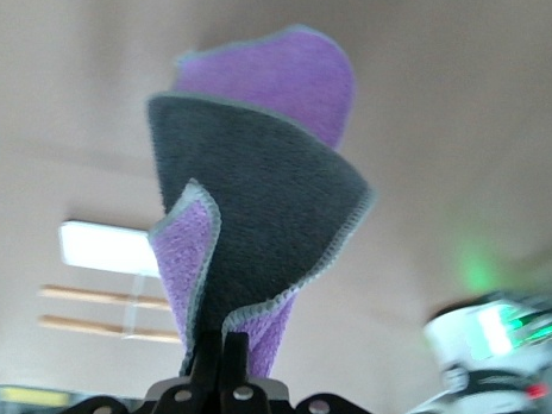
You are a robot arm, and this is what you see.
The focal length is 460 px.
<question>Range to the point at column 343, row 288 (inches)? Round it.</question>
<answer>31 in</answer>
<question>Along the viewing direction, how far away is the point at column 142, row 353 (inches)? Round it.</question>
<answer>40 in</answer>
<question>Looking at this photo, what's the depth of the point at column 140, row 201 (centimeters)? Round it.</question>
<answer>62 cm</answer>
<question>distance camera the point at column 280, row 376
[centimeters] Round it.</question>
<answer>110 cm</answer>
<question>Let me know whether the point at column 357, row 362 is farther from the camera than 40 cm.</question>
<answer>Yes</answer>
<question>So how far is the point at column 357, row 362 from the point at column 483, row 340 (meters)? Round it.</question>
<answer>0.32 m</answer>
